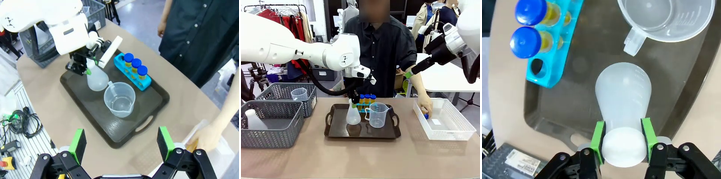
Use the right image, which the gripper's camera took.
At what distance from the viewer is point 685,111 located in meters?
0.25

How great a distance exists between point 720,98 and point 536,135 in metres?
0.42

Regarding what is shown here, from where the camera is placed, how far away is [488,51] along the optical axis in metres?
1.28

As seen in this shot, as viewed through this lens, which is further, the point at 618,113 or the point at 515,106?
the point at 515,106

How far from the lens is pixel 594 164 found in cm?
9.9

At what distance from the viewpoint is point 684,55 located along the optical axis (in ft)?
0.78

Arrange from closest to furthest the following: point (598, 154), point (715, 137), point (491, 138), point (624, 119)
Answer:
point (598, 154) < point (624, 119) < point (715, 137) < point (491, 138)

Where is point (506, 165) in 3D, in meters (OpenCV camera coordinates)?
(-0.234, 0.187, 0.312)

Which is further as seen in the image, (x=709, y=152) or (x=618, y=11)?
(x=709, y=152)

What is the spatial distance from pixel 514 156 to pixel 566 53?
1.000ft

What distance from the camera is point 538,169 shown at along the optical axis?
13.55 inches

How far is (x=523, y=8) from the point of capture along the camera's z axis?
13.0cm

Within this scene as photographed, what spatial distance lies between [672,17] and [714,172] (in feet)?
0.73

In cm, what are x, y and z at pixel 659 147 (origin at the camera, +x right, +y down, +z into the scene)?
(4.1, 4.2, 10.4)

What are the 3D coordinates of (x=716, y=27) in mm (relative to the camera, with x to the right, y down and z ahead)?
(186, -100, 198)

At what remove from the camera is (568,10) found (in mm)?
191

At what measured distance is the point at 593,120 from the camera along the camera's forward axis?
1.006ft

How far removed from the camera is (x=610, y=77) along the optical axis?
21.1 centimetres

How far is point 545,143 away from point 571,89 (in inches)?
6.60

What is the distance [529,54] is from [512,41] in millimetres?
26

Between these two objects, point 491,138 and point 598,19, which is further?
point 491,138

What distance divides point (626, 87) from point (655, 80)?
0.10 meters

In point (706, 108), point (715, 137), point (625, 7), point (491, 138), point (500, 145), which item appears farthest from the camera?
point (491, 138)
